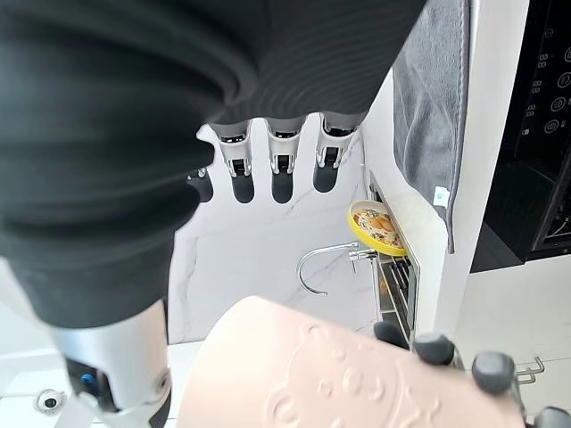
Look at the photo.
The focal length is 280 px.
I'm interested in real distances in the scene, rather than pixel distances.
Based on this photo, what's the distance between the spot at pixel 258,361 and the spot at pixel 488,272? 52.1 cm
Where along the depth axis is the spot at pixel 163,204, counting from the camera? 6.2 cm
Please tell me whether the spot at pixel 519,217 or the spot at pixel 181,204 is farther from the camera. the spot at pixel 519,217
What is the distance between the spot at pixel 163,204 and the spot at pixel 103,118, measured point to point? 2.0 cm
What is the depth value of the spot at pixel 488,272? 47.0 cm
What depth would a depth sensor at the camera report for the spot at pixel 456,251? 38.7 cm
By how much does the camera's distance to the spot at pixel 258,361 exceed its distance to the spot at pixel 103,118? 5.1 cm
